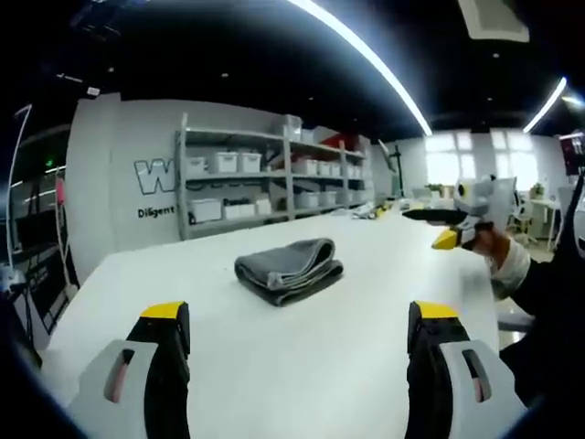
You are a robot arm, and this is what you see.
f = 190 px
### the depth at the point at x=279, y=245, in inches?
Maybe 29 in.

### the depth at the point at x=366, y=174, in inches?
Maybe 191 in.

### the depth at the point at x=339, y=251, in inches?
Maybe 23 in.

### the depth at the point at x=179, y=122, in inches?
Maybe 84 in.

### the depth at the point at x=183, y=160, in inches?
Maybe 67 in.

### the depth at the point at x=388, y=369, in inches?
Maybe 6 in.

